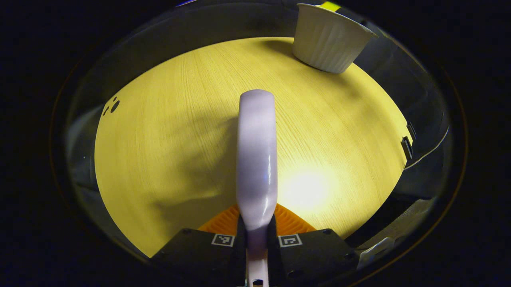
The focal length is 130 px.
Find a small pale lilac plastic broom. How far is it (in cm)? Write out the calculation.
Pixel: (256, 160)
Edge pixels: (236, 188), (277, 188)
Size in the image = 277 - 236 = 41 px
Physical size: about 3.5 cm
Distance from the camera = focal length * physical size / size in the image = 130 * 3.5 / 41 = 11.1 cm
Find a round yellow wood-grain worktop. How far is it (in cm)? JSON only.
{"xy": [167, 131], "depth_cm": 17.2}
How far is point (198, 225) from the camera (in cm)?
13.4
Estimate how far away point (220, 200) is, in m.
0.150
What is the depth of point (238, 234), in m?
0.076
